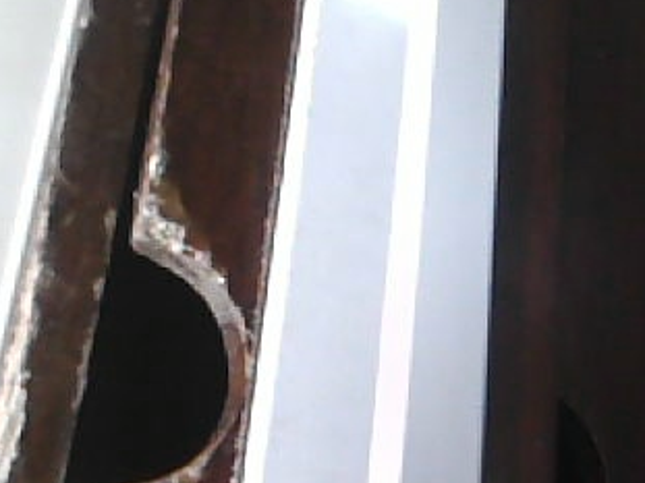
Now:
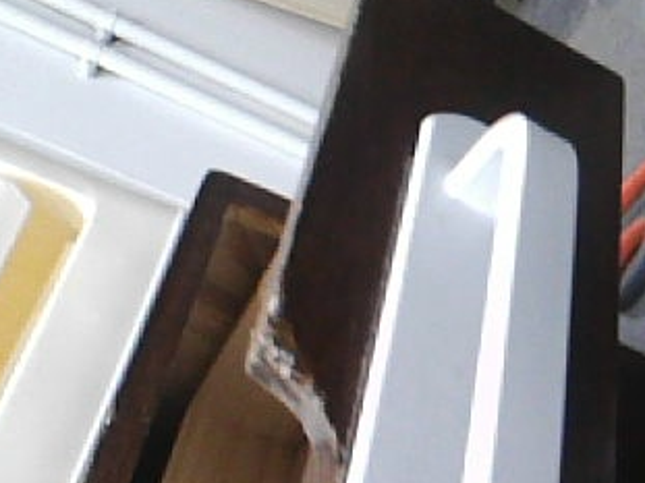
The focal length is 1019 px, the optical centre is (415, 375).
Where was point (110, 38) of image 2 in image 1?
out of view
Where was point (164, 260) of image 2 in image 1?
out of view
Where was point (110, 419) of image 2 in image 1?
[86, 21]
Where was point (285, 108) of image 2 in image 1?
out of view
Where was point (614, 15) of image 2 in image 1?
out of view
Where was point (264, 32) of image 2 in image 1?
out of view
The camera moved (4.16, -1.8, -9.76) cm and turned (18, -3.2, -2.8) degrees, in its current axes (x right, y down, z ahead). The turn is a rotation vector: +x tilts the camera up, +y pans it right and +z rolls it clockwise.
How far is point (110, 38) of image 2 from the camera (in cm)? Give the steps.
In image 1: out of view, so can't triangulate
Depth by eye ≈ 100.1 cm
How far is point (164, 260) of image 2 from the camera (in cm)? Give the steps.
In image 1: out of view, so can't triangulate
Depth by eye ≈ 33.5 cm
